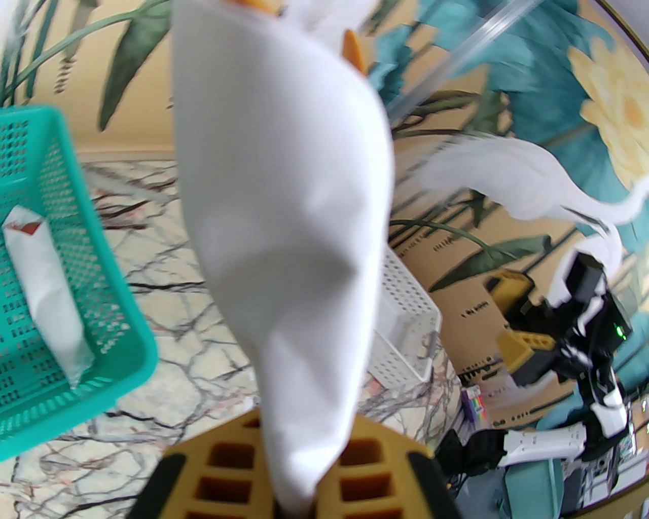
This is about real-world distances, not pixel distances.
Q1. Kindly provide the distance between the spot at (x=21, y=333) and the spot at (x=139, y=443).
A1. It's about 6.9 in.

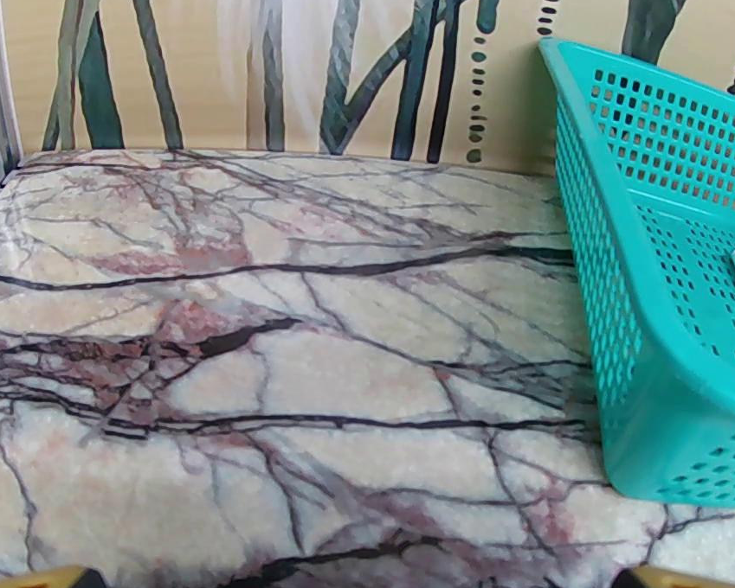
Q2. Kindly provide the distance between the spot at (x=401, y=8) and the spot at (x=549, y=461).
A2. It's about 12.3 in.

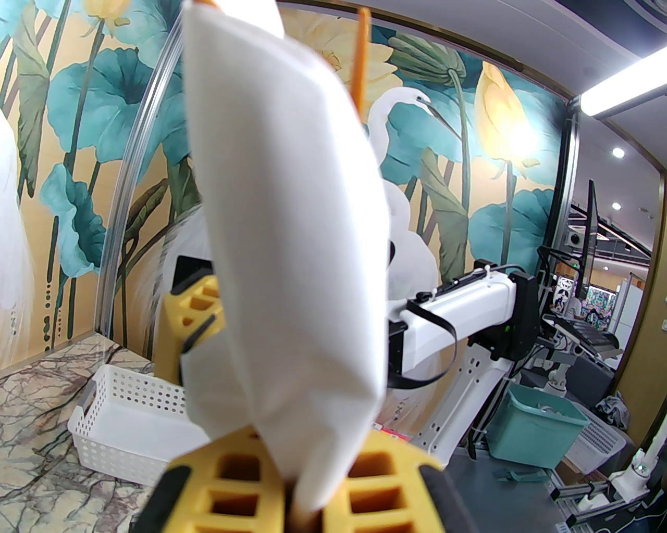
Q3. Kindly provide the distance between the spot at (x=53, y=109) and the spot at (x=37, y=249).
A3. It's about 10.9 in.

